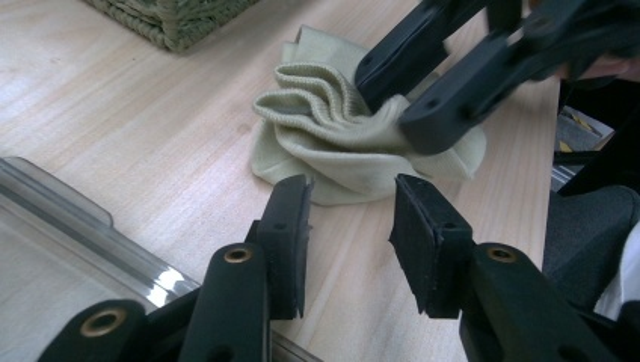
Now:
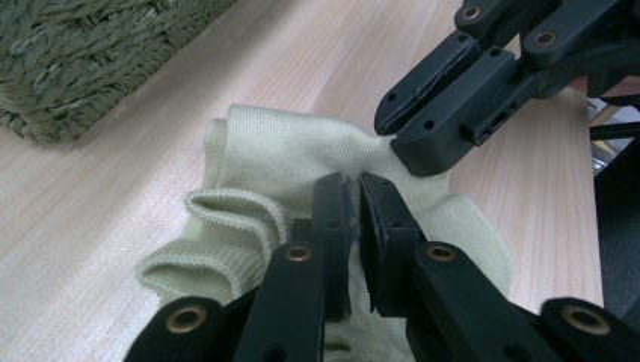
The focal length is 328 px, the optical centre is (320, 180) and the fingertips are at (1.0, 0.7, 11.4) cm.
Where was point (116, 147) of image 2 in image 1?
[210, 59]
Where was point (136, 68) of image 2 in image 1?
[225, 10]
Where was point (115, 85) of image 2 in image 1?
[212, 18]
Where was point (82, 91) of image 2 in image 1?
[195, 16]
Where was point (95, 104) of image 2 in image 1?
[200, 28]
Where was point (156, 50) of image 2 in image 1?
[238, 1]
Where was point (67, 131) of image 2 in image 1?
[182, 41]
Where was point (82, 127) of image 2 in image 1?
[191, 41]
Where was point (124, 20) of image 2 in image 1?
out of view
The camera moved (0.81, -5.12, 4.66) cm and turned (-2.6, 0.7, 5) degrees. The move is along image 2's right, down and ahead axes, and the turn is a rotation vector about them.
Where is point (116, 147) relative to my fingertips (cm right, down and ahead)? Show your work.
In image 1: (210, 59)
Lens distortion: small
With the camera's turn undone = (210, 59) rotated by (2.6, -0.7, -5) degrees = (193, 52)
Shift in y = 52 − 147 = -95 px
Pixels from centre = 52 − 180 = -128 px
Depth = (focal length × move down − pixels from centre × move ahead) / shift = (328 × (-5.12) − (-128) × 4.66) / (-95) = (-1679.36 − (-596.48)) / (-95) = -1082.88 / (-95) = 11.4 cm
Right of the camera = (x − centre x) × depth / focal length = (116 − 320) × 11.4 / 328 = -7.1 cm
Down from the camera = (y − centre y) × depth / focal length = (147 − 180) × 11.4 / 328 = -1.1 cm
From the fingertips = (right, down, depth) − fingertips = (-7.1, -1.1, 11.4) − (1.0, 0.7, 11.4) = (-8.1, -1.8, 0.0) cm
Between the fingers? no
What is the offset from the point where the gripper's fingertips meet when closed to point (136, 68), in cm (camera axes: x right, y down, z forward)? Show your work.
In image 1: (225, 10)
Lens distortion: small
With the camera's turn undone = (225, 10) rotated by (2.6, -0.7, -5) degrees = (203, -1)
Shift in y = -1 − 68 = -69 px
Pixels from centre = -1 − 180 = -181 px
Depth = (focal length × move down − pixels from centre × move ahead) / shift = (328 × (-5.12) − (-181) × 4.66) / (-69) = (-1679.36 − (-843.46)) / (-69) = -835.9 / (-69) = 12.1 cm
Right of the camera = (x − centre x) × depth / focal length = (136 − 320) × 12.1 / 328 = -6.8 cm
Down from the camera = (y − centre y) × depth / focal length = (68 − 180) × 12.1 / 328 = -4.1 cm
From the fingertips = (right, down, depth) − fingertips = (-6.8, -4.1, 12.1) − (1.0, 0.7, 11.4) = (-7.8, -4.8, 0.7) cm
Between the fingers? no
